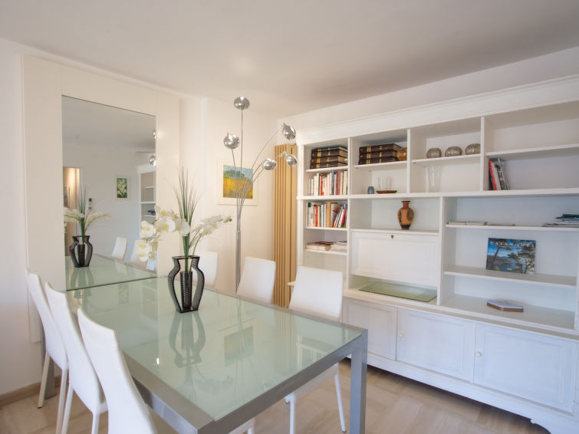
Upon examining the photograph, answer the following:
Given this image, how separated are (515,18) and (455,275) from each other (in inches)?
74.2

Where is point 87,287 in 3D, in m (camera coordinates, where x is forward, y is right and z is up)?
(2.37, -1.51, -0.53)

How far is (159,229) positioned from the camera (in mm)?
1757

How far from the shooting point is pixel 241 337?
4.97 ft

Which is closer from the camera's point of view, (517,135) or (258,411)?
(258,411)

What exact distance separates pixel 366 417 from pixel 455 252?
1.50 meters

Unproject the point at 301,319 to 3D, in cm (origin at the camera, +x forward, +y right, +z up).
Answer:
(175, 7, -57)

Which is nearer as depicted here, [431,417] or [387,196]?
[431,417]

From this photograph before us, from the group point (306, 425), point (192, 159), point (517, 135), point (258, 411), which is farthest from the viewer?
point (192, 159)

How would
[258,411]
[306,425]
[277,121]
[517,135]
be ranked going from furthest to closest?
[277,121]
[517,135]
[306,425]
[258,411]

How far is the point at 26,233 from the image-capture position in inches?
89.0

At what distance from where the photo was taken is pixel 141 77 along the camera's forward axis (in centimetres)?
278

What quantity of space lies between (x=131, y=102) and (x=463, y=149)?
289 cm

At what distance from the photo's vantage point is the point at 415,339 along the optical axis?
8.12 feet

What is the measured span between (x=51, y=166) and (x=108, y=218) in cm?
58

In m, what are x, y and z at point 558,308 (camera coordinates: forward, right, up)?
(2.29, 1.94, -0.66)

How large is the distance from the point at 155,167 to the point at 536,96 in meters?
3.02

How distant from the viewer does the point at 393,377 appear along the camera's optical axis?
262 centimetres

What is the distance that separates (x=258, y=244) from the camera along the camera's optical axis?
3678 mm

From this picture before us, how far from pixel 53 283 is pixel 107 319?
100 centimetres

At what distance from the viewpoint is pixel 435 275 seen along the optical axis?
97.9 inches

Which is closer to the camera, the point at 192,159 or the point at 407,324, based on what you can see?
the point at 407,324

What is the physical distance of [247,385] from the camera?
1.11 m
